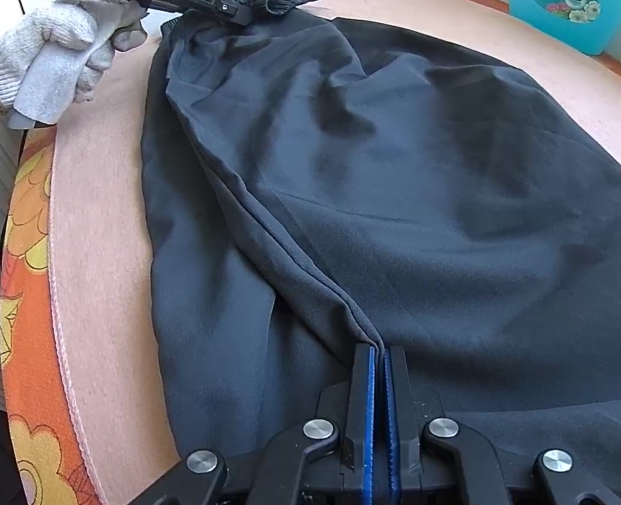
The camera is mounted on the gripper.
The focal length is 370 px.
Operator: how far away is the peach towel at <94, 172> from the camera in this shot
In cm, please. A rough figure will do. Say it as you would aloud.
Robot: twenty-one centimetres
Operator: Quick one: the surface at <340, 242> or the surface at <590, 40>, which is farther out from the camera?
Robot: the surface at <590, 40>
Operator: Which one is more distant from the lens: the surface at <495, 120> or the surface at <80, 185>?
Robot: the surface at <80, 185>
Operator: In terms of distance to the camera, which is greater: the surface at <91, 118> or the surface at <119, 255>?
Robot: the surface at <91, 118>
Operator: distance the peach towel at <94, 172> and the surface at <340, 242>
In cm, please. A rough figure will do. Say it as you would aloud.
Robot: eighteen centimetres
